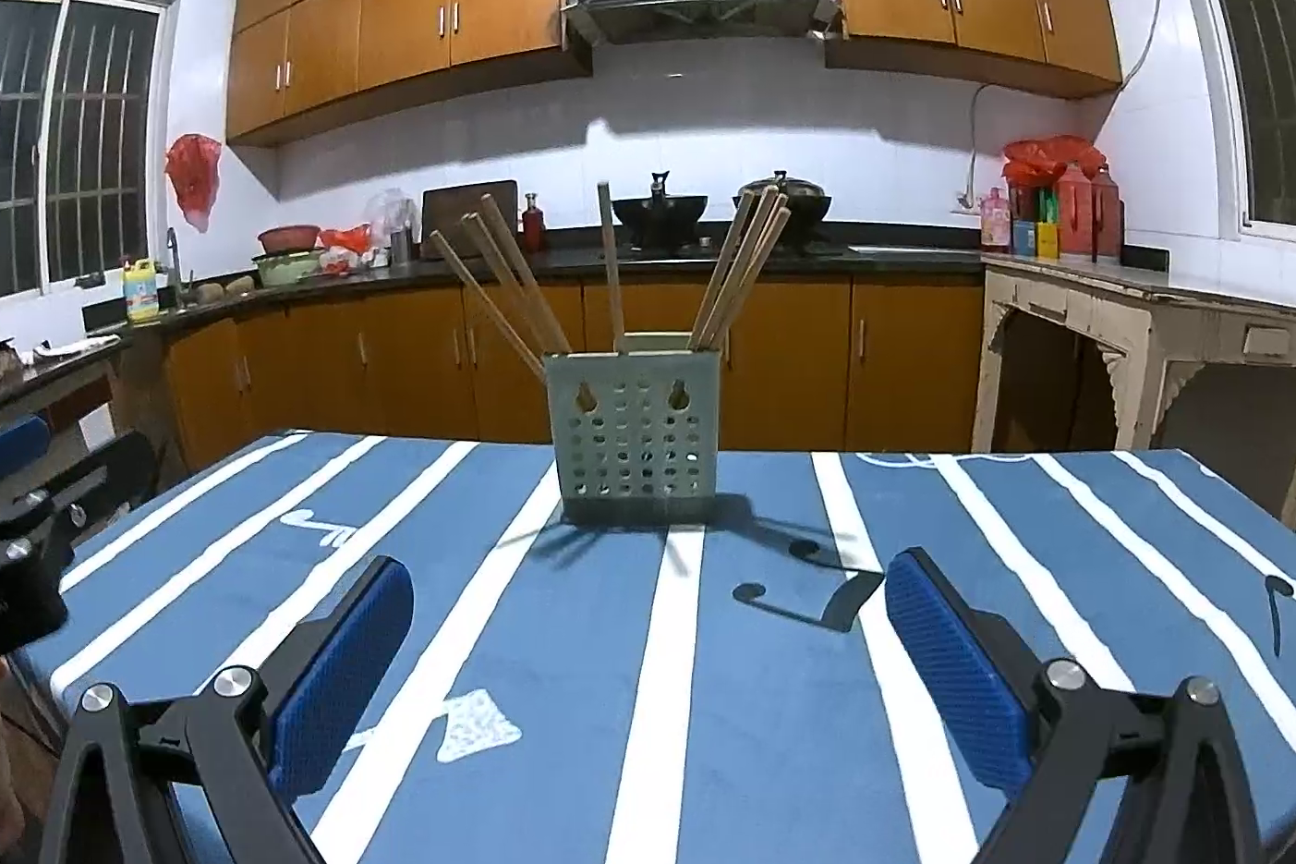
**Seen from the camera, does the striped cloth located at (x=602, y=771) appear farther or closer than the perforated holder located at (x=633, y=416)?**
closer

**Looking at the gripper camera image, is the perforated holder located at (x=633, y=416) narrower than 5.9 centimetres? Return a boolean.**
False

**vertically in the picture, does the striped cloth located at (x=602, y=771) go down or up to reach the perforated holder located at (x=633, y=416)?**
up

